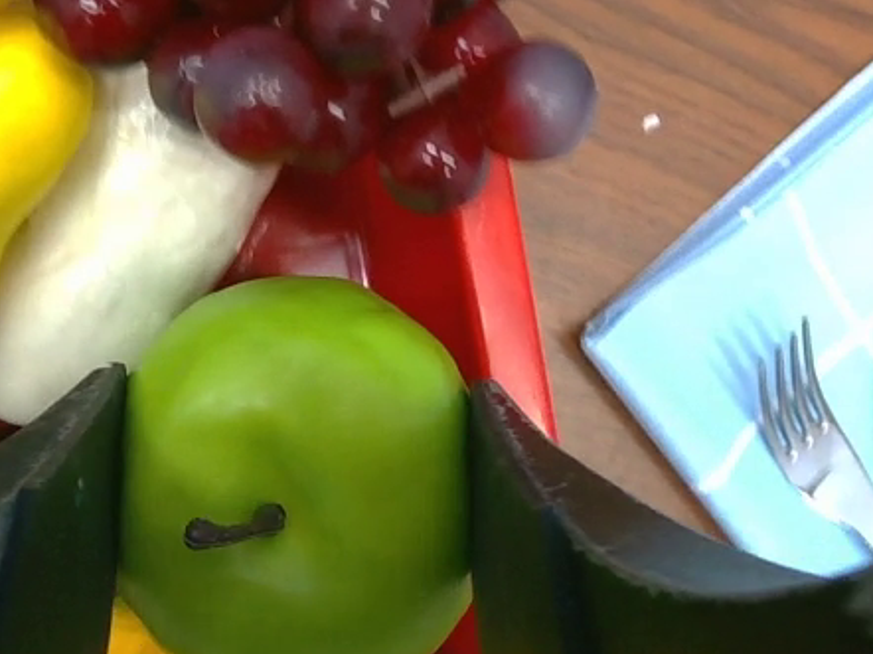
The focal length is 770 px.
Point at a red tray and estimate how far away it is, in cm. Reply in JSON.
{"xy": [453, 269], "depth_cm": 15.7}
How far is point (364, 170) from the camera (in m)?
0.209
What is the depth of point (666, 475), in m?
0.236
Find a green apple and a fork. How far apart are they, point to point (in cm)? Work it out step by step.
Green apple: at (295, 481), depth ≈ 11.9 cm
Fork: at (808, 443), depth ≈ 23.3 cm
Gap in the image plane ≈ 15.1 cm
Depth gap = 23.3 - 11.9 = 11.4 cm
Straight-line distance = sqrt(gap in the image plane^2 + depth gap^2) = sqrt(15.1^2 + 11.4^2) = 18.9 cm
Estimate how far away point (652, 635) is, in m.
0.060
